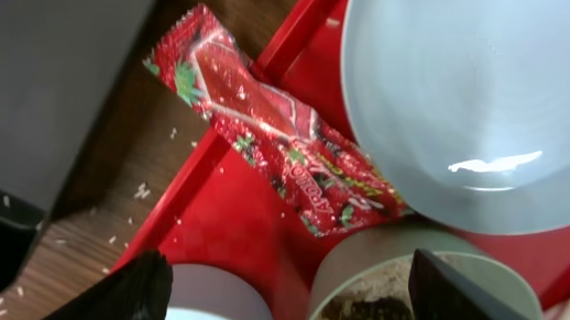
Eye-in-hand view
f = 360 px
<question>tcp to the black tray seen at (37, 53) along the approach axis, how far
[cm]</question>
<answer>The black tray seen at (37, 53): 9.3 centimeters.</answer>
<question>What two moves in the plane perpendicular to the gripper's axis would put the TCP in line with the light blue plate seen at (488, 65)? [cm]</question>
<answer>Move the gripper 9.7 centimeters right and 3.0 centimeters up.</answer>
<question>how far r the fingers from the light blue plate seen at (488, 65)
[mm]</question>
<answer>Distance is 143 millimeters.</answer>
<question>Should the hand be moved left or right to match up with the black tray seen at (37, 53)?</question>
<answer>It's left for the black tray seen at (37, 53).</answer>
